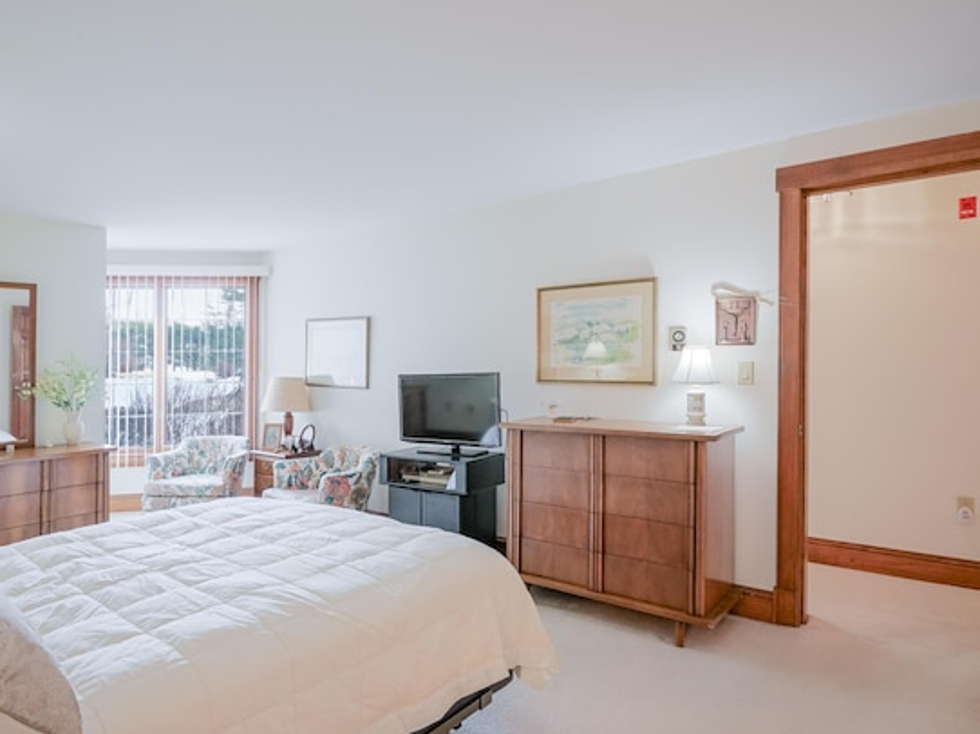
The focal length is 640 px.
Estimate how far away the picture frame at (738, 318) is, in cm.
344.1
